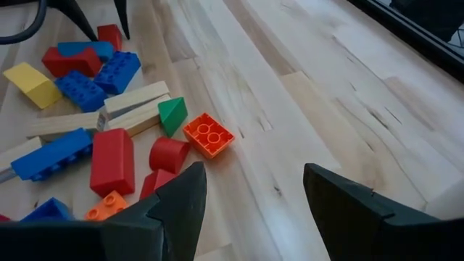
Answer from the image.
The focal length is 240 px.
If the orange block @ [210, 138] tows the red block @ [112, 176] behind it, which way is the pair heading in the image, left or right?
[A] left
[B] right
[B] right
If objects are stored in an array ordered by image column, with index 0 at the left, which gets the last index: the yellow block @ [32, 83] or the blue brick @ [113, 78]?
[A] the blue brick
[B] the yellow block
[A] the blue brick
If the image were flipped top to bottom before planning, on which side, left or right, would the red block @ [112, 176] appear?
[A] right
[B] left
[B] left
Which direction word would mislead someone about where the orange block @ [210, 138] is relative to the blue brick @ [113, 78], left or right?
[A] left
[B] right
[A] left
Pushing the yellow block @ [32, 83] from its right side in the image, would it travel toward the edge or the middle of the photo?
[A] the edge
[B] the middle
[A] the edge
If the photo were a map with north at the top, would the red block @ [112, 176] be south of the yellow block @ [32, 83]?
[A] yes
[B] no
[A] yes
